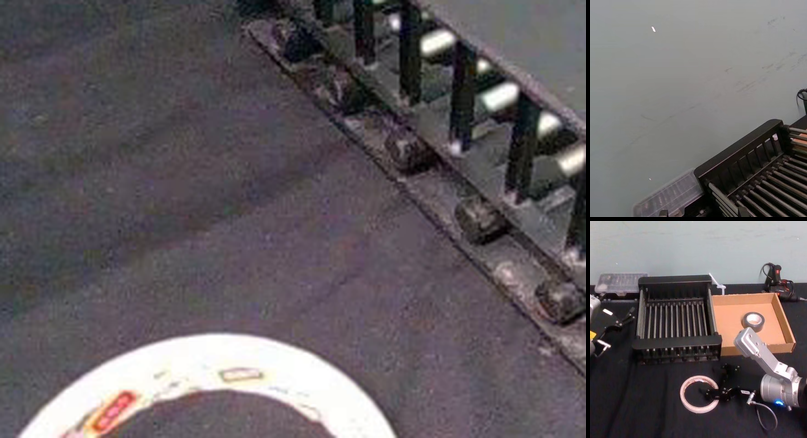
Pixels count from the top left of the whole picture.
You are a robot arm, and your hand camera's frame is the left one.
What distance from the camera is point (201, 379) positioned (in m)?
0.209

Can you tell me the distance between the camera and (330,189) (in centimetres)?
25.2

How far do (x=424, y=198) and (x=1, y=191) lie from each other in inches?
4.92

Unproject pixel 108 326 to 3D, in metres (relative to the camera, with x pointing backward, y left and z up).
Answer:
(-0.226, 0.047, -0.028)

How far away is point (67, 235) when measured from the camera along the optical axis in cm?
25.0

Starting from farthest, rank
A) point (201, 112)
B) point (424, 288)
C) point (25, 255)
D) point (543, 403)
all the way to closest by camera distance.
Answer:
1. point (201, 112)
2. point (25, 255)
3. point (424, 288)
4. point (543, 403)

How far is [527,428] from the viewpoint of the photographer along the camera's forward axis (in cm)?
19.3

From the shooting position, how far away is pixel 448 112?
241mm

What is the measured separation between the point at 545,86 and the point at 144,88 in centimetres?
17.6

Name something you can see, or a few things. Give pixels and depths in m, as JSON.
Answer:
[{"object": "black box", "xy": [541, 7], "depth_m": 0.156}]

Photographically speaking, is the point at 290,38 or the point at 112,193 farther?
the point at 290,38

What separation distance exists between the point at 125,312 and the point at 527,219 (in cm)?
10.6

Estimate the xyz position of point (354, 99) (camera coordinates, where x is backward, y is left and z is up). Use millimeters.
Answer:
(-265, -19, 36)

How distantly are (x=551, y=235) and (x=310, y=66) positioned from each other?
0.367 ft

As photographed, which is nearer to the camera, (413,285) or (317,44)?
(413,285)

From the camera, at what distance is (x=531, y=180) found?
8.71 inches

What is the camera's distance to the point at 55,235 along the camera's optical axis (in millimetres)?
250

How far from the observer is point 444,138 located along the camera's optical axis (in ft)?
0.758
